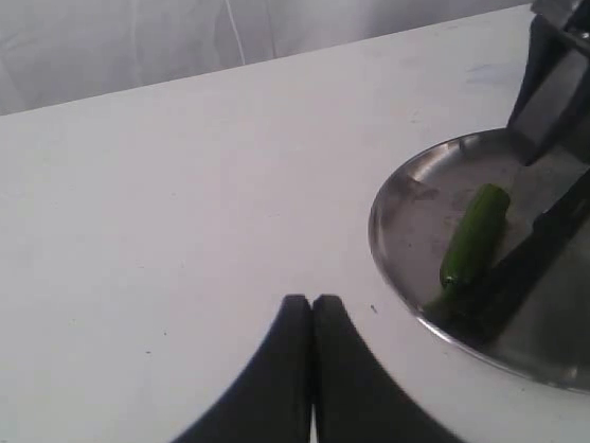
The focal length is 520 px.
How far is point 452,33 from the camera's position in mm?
646

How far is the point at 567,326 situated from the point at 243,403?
26.2 centimetres

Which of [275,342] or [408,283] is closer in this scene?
[275,342]

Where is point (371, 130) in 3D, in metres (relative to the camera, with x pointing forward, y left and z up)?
(0.487, -0.072, 0.086)

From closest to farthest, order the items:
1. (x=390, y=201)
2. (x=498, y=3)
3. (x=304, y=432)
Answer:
(x=304, y=432)
(x=390, y=201)
(x=498, y=3)

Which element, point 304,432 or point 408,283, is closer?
point 304,432

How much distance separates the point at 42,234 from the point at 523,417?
0.363 meters

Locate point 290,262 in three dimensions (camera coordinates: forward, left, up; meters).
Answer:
(0.358, 0.003, -0.028)

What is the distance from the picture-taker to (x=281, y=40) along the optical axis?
701mm

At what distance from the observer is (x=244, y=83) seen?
0.636 meters

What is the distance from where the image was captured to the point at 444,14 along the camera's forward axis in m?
0.706

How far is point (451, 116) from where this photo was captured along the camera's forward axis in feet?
1.589

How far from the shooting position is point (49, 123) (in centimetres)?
62.2

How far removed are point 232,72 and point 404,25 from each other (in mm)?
247

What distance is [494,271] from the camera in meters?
0.322

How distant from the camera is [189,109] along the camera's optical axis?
597 mm

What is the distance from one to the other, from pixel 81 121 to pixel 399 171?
39.8 centimetres

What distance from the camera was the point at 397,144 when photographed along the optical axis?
1.506 feet

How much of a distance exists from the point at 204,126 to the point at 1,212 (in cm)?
20.5

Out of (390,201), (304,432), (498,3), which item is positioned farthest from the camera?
(498,3)

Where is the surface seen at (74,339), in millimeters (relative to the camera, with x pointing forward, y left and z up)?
(326, 134, -71)

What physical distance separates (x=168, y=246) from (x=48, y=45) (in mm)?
434
